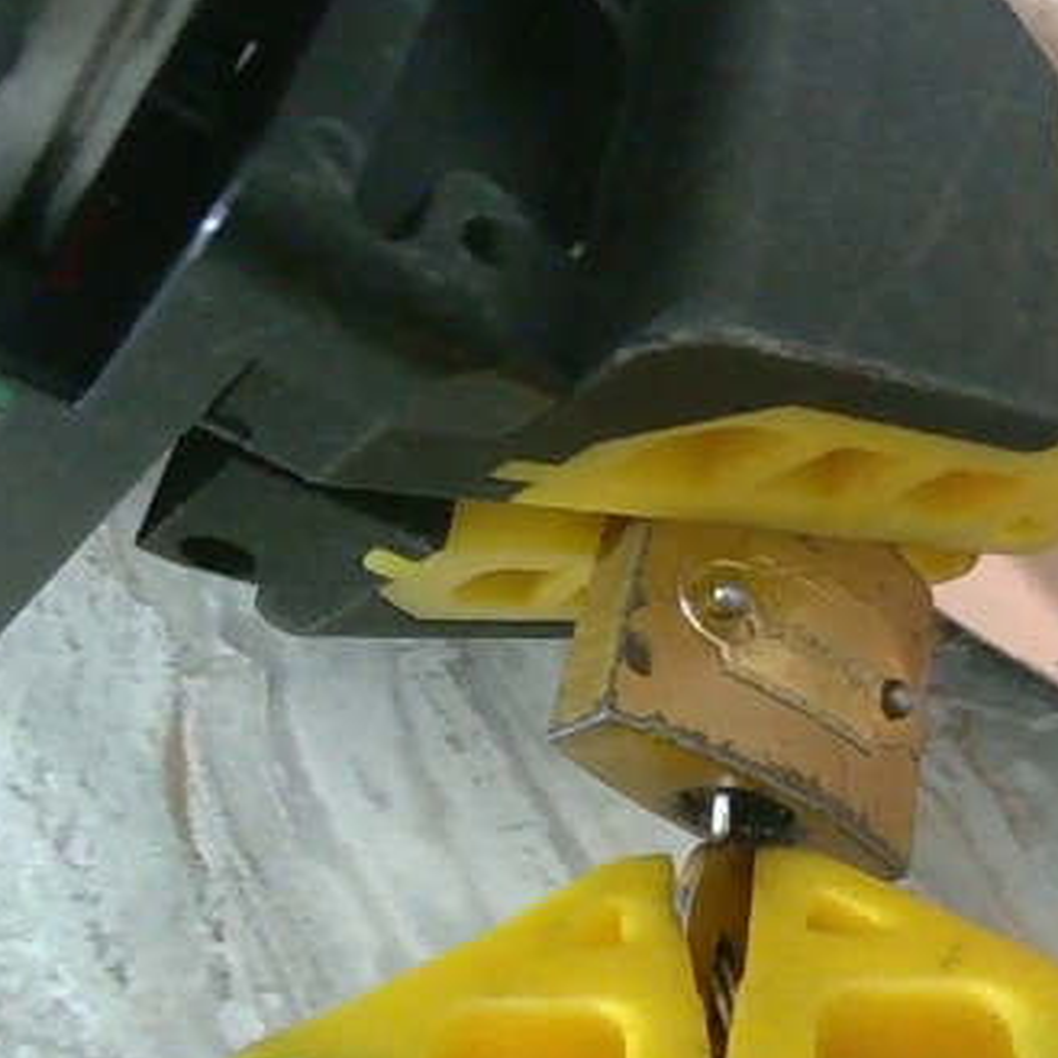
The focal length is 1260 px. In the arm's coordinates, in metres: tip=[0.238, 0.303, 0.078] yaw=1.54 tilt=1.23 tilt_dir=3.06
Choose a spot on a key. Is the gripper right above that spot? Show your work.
Key: pixel (711, 895)
Spot straight below the gripper: (721, 930)
Gap right in the picture ≈ -0.002 m
Gap up in the picture ≈ -0.002 m
Picture right, in the arm's axes = (cos(yaw), sin(yaw)) = (cos(1.54), sin(1.54)) = (0.031, 1.000)
Picture up, in the arm's axes = (-sin(yaw), cos(yaw)) = (-1.000, 0.031)
Move = gap right × picture right + gap up × picture up = -0.002 × (0.031, 1.000) + (-0.002) × (-1.000, 0.031) = (0.002, -0.002) m
Goal = tip + move = (0.238, 0.303) + (0.002, -0.002) = (0.240, 0.301) m
Length of the move = √(0.002² + (-0.002)²) = 0.003 m
Lined up (within 0.02 m)? 0.003 < 0.02, so yes
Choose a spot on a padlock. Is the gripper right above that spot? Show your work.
Padlock: pixel (756, 704)
Spot straight below the gripper: (721, 930)
Gap right in the picture ≈ 0.001 m
Gap up in the picture ≈ 0.010 m
Picture right, in the arm's axes = (cos(yaw), sin(yaw)) = (cos(1.54), sin(1.54)) = (0.031, 1.000)
Picture up, in the arm's axes = (-sin(yaw), cos(yaw)) = (-1.000, 0.031)
Move = gap right × picture right + gap up × picture up = 0.001 × (0.031, 1.000) + 0.010 × (-1.000, 0.031) = (-0.010, 0.001) m
Goal = tip + move = (0.238, 0.303) + (-0.010, 0.001) = (0.228, 0.304) m
Length of the move = √((-0.010)² + 0.001²) = 0.010 m
Lined up (within 0.02 m)? 0.010 < 0.02, so yes
